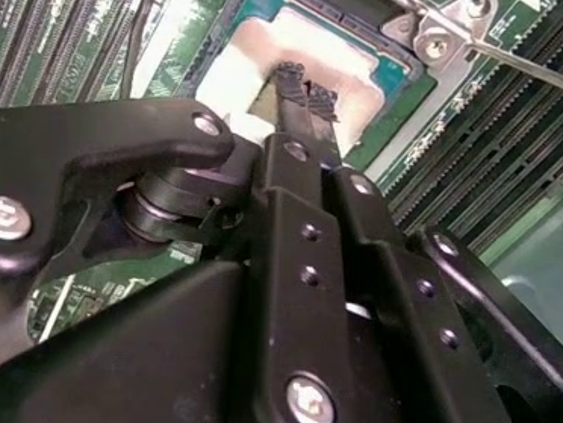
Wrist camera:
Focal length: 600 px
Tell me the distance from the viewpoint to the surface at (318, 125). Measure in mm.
Depth: 141 mm.
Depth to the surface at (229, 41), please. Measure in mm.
Close to 143 mm.
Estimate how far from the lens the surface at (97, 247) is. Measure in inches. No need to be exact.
I'd estimate 4 in.
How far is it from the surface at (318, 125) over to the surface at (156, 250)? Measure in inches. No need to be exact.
I'd say 2 in.
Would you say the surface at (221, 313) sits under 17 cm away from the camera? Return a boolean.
True
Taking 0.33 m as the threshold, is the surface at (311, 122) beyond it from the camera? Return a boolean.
False
